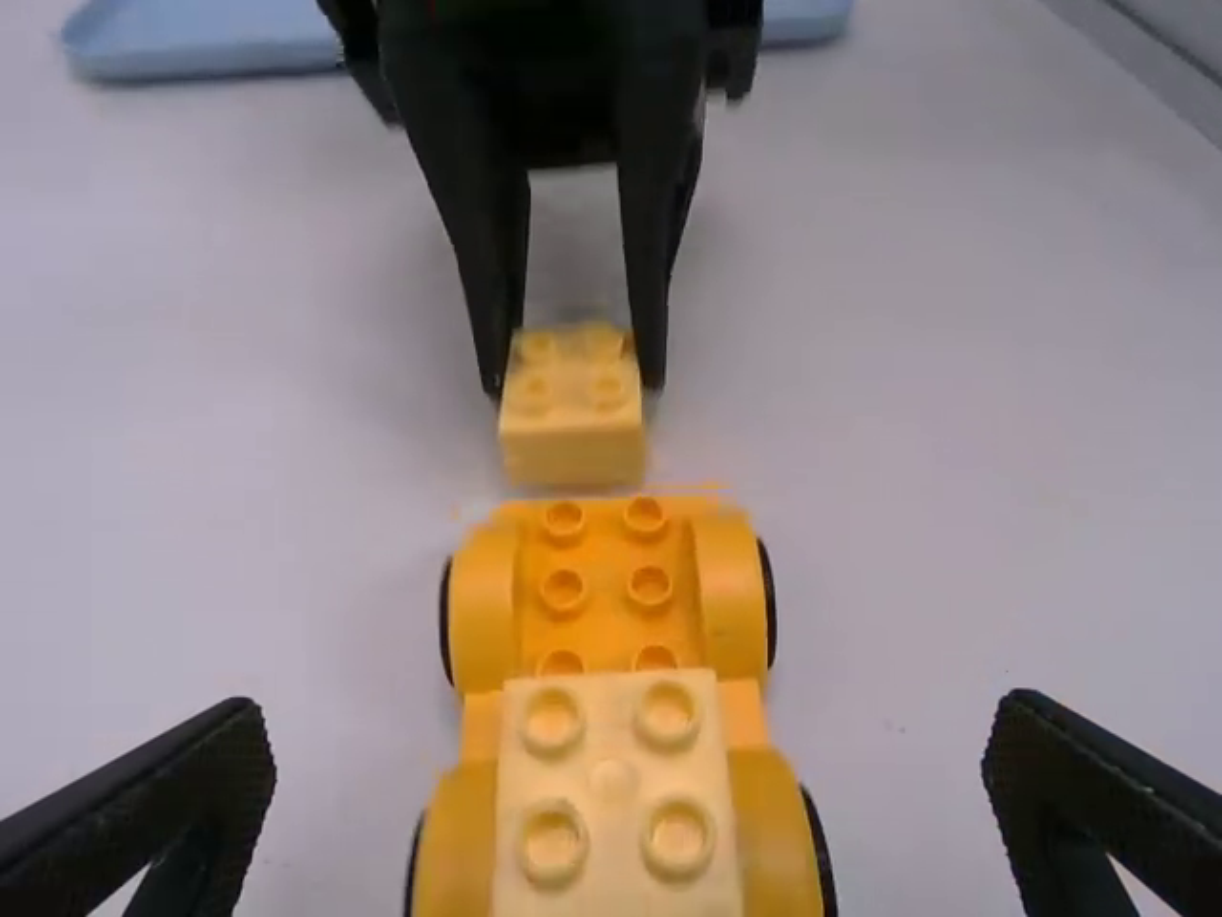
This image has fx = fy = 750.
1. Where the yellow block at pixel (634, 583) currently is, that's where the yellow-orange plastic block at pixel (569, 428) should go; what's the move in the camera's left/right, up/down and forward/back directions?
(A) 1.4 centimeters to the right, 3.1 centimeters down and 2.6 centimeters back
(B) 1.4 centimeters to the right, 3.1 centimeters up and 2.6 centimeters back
(A) 1.4 centimeters to the right, 3.1 centimeters down and 2.6 centimeters back
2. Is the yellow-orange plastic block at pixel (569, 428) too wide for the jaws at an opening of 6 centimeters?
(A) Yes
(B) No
(B) No
